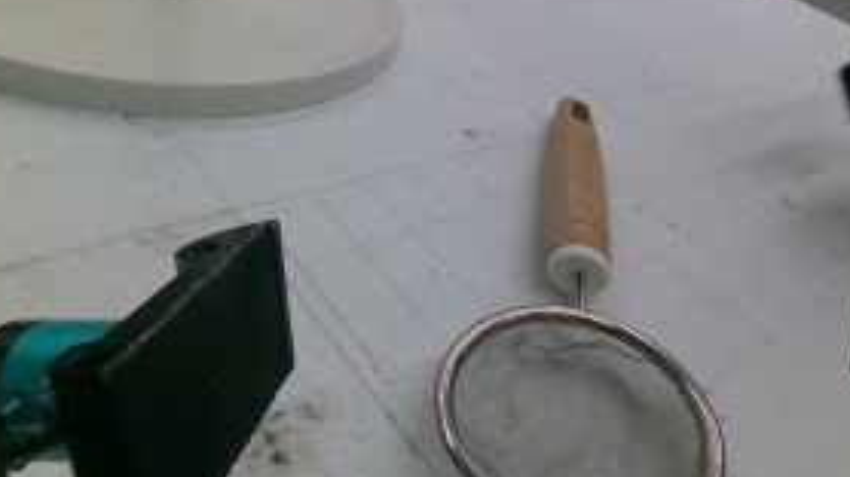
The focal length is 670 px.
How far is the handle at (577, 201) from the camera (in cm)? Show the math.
Actual span: about 2.2 cm
Edges: (542, 201), (606, 201)
Span in pixels = 606 - 542 = 64 px
Depth = focal length * actual span / span in pixels = 670 * 2.2 / 64 = 23.0 cm
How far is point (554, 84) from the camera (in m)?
0.340
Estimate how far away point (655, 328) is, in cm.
21.2
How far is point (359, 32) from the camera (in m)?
0.304
